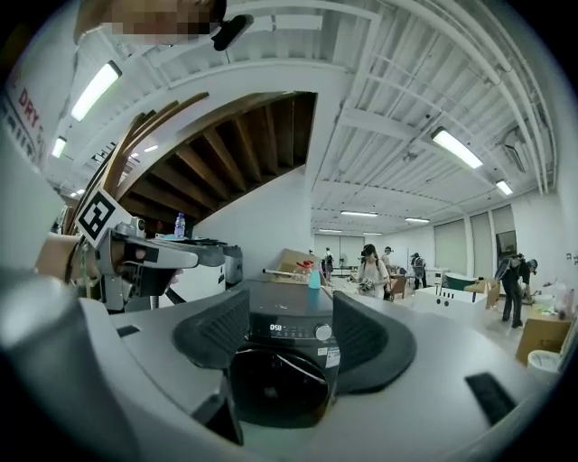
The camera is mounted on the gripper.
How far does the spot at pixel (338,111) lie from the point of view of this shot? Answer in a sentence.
The spot at pixel (338,111) sits 104.9 centimeters from the camera.
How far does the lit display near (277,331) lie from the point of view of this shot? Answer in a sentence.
The lit display near (277,331) sits 45.7 centimeters from the camera.
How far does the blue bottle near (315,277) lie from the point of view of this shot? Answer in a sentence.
The blue bottle near (315,277) sits 91.7 centimeters from the camera.
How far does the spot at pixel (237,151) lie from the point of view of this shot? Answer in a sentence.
The spot at pixel (237,151) sits 135.1 centimeters from the camera.
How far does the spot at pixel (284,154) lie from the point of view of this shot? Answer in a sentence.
The spot at pixel (284,154) sits 180.7 centimeters from the camera.
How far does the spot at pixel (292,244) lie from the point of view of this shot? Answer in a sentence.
The spot at pixel (292,244) sits 210.6 centimeters from the camera.
